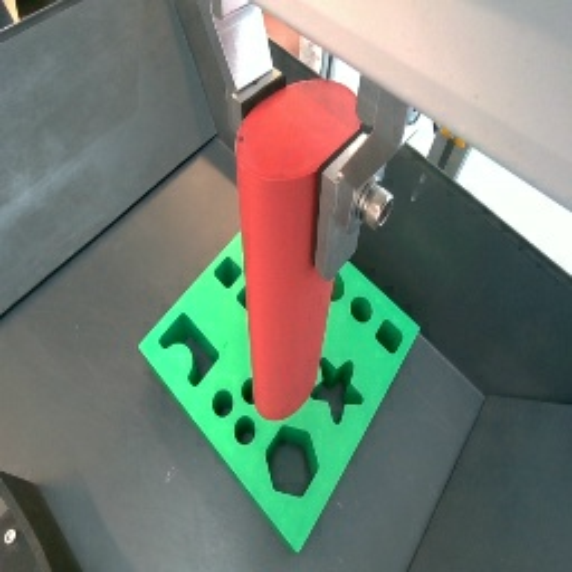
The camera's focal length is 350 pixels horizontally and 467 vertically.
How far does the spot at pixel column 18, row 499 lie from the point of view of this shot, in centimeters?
approximately 31.7 centimeters
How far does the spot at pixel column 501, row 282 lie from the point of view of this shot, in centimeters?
approximately 36.7 centimeters
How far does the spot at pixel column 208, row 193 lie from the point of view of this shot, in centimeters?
approximately 53.6 centimeters
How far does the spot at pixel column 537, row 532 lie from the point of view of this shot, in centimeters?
approximately 31.0 centimeters
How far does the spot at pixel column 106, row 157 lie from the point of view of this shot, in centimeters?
approximately 49.1 centimeters
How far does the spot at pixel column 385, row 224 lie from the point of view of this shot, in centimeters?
approximately 44.3 centimeters
